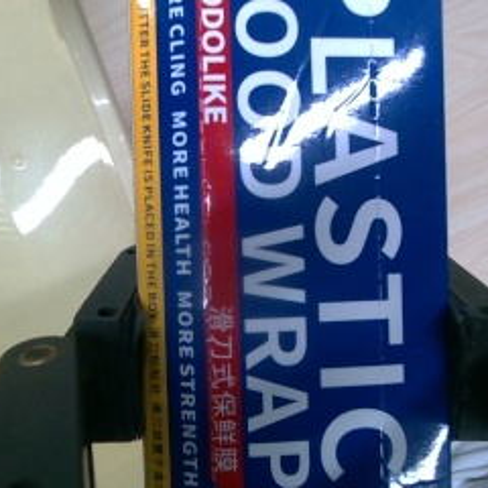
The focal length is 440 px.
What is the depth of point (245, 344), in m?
0.078
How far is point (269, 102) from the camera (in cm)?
7.8
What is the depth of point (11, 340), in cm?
32.1
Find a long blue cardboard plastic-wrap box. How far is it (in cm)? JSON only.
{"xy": [291, 133], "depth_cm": 7.8}
